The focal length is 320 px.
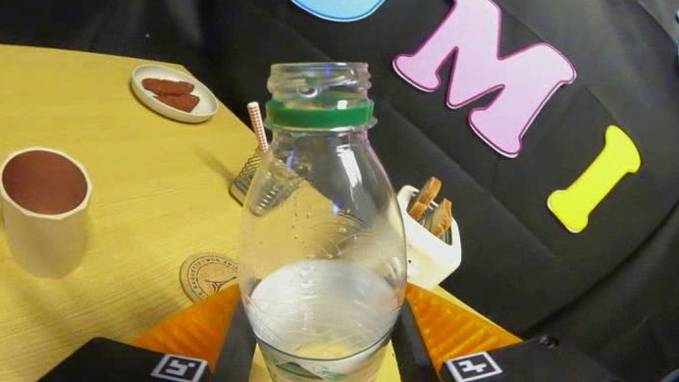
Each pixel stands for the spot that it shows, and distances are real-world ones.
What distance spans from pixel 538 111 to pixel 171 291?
0.732 meters

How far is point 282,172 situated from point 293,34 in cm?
69.9

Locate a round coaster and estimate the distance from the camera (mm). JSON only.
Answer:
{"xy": [205, 274], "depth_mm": 325}

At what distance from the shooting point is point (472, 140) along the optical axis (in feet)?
2.057

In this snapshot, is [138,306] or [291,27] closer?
[138,306]

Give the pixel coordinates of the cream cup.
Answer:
(44, 211)

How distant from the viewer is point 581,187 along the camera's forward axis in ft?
1.967

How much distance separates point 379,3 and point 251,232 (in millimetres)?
697

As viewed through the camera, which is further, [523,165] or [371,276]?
[523,165]

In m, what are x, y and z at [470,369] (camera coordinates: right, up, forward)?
(0.036, -0.058, 0.071)

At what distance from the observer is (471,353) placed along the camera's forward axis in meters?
0.084

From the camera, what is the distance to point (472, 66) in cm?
58.2

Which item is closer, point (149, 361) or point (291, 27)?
point (149, 361)

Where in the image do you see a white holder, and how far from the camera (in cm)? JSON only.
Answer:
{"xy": [432, 242], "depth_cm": 36.9}

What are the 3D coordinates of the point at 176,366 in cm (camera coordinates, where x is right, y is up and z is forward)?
(-4.5, -6.0, 7.0)

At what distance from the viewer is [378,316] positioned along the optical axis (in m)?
0.102

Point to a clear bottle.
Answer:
(322, 228)

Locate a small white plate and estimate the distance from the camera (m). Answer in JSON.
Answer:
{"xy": [175, 92], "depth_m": 0.587}

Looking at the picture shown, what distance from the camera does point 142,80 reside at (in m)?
0.559

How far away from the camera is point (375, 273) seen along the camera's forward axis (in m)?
0.097

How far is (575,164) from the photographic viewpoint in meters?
0.589

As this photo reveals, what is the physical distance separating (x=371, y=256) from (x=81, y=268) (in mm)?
291

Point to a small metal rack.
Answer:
(245, 179)
